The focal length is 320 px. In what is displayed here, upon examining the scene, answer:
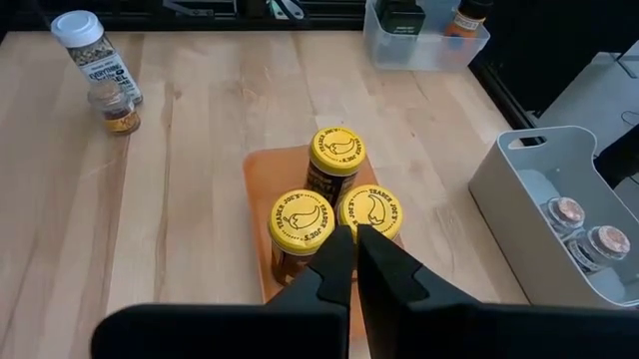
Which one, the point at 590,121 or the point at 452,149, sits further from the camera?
the point at 590,121

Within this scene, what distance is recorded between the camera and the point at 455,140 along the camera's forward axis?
462 millimetres

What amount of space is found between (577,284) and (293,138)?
333 mm

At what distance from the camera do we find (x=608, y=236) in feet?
1.06

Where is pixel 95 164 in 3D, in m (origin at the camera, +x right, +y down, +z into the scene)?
(-0.257, -0.020, 0.364)

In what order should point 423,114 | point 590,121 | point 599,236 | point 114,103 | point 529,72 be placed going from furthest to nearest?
point 590,121
point 529,72
point 423,114
point 114,103
point 599,236

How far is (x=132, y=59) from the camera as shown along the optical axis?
470 millimetres

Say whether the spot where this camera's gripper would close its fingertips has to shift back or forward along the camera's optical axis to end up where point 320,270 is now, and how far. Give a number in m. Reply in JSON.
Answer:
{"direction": "back", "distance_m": 0.038}

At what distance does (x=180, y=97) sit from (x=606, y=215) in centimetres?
54.8

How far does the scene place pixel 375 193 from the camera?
255 millimetres

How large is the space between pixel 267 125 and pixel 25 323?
12.11 inches

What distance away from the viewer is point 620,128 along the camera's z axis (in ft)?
6.37

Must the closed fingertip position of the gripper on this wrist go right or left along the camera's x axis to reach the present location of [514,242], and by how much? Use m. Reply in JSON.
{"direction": "right", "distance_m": 0.196}

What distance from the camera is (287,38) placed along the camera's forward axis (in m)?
0.55

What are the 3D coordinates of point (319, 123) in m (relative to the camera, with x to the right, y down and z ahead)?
(-0.004, -0.080, 0.446)

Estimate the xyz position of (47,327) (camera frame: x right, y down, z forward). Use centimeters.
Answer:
(-23.1, 12.3, 27.0)

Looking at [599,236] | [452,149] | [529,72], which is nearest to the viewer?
[599,236]

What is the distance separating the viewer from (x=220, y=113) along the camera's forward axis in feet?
1.42

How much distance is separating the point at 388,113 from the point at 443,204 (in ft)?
0.53

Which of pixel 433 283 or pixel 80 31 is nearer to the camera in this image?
pixel 433 283

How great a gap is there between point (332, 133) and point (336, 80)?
0.24 metres

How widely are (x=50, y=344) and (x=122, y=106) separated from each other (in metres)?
0.24

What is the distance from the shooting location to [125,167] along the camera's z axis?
36.7 cm

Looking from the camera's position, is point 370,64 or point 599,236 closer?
point 599,236

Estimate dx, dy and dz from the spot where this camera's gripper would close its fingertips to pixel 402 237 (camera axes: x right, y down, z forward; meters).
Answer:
(0.080, 0.045, 0.253)

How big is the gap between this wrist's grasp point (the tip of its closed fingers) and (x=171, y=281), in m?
0.26

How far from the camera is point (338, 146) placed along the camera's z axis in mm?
280
